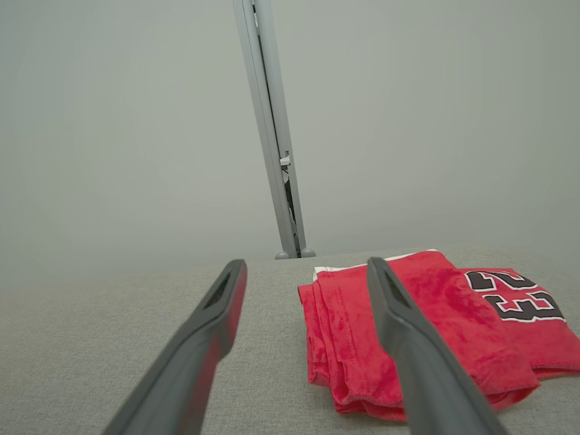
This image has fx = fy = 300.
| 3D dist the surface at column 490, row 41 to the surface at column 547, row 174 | 334 millimeters |
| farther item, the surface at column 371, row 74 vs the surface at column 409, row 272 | the surface at column 371, row 74 |
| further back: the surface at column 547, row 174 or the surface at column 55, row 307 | the surface at column 547, row 174 |
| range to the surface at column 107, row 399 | 275 millimeters |
